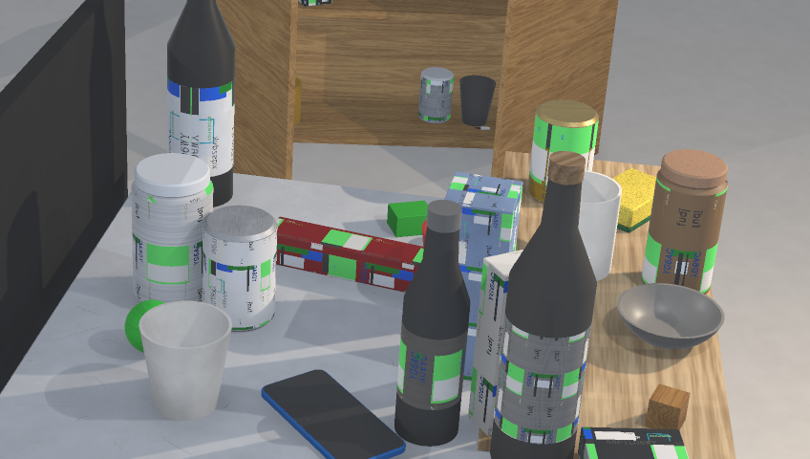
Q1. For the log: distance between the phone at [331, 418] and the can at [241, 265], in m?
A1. 0.19

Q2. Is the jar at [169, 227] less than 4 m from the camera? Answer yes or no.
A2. yes

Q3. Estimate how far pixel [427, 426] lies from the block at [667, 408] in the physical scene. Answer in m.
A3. 0.23

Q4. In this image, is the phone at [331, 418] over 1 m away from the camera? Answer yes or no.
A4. yes

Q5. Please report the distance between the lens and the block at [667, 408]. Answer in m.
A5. 1.53

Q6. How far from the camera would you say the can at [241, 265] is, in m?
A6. 1.61

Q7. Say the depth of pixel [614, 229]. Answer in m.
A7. 1.78

